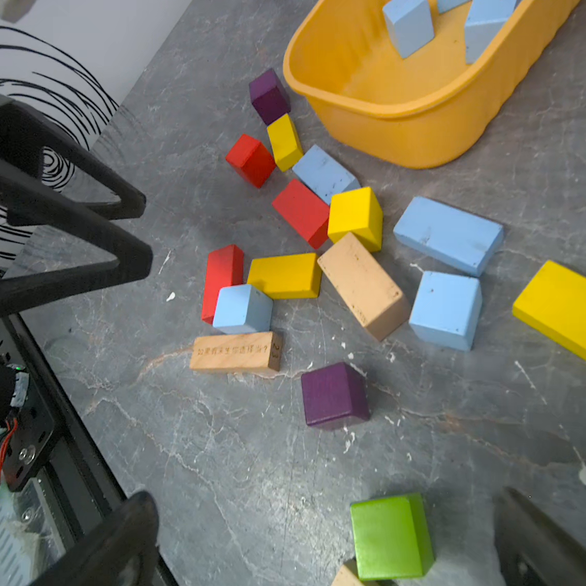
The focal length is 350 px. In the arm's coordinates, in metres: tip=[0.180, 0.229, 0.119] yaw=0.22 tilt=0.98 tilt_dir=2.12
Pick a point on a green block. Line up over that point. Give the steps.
Green block: pixel (395, 554)
Going straight down, the gripper lands at: (401, 498)
Error right in the picture: about -0.005 m
Error up in the picture: about -0.021 m
Picture right, in the arm's axes = (cos(yaw), sin(yaw)) = (cos(0.22), sin(0.22)) = (0.976, 0.218)
Picture up, in the arm's axes = (-sin(yaw), cos(yaw)) = (-0.218, 0.976)
Move = error right * picture right + error up * picture up = -0.005 * (0.976, 0.218) + (-0.021) * (-0.218, 0.976) = (0.000, -0.022) m
Target = tip + move = (0.180, 0.229) + (0.000, -0.022) = (0.180, 0.207) m
Distance to move = sqrt(0.000^2 + (-0.022)^2) = 0.022 m
Already lined up (within 0.02 m)? 0.022 >= 0.02, so no
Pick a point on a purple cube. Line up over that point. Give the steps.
Purple cube: pixel (333, 386)
Going straight down, the gripper lands at: (401, 498)
Error right in the picture: about -0.034 m
Error up in the picture: about 0.052 m
Picture right, in the arm's axes = (cos(yaw), sin(yaw)) = (cos(0.22), sin(0.22)) = (0.976, 0.218)
Picture up, in the arm's axes = (-sin(yaw), cos(yaw)) = (-0.218, 0.976)
Move = error right * picture right + error up * picture up = -0.034 * (0.976, 0.218) + 0.052 * (-0.218, 0.976) = (-0.045, 0.043) m
Target = tip + move = (0.180, 0.229) + (-0.045, 0.043) = (0.135, 0.272) m
Distance to move = sqrt((-0.045)^2 + 0.043^2) = 0.062 m
Already lined up (within 0.02 m)? 0.062 >= 0.02, so no
